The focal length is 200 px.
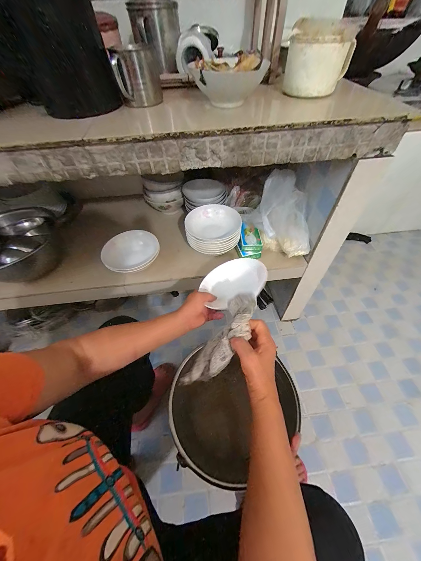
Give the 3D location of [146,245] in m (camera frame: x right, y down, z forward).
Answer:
(-0.209, -0.114, 0.669)

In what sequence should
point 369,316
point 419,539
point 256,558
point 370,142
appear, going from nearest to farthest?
point 256,558 < point 370,142 < point 419,539 < point 369,316

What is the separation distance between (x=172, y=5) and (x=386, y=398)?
4.349 feet

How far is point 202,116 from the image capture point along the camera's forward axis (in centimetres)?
59.9

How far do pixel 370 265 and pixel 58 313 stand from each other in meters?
1.538

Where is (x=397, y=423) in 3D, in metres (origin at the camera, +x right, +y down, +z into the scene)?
(0.633, 0.484, 0.690)

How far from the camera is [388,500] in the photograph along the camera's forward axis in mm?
587

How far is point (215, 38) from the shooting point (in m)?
0.564

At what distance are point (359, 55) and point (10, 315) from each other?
1.674 m

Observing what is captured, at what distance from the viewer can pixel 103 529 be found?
0.680 ft

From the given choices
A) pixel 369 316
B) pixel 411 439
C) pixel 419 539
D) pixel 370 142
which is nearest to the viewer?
pixel 370 142

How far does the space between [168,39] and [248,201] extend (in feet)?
1.553

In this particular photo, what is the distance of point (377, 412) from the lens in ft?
2.325

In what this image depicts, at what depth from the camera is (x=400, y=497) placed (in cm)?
58.9

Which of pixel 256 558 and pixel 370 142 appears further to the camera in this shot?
pixel 370 142

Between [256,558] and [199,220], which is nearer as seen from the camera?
[256,558]

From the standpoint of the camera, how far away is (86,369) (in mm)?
355

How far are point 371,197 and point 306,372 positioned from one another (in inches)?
36.77

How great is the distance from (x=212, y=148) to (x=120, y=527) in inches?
21.44

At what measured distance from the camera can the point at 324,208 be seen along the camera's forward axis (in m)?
0.568

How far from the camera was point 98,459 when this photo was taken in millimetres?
267

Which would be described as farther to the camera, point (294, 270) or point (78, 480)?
point (294, 270)

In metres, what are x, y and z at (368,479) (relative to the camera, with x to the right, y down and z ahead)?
(0.475, 0.600, 0.614)
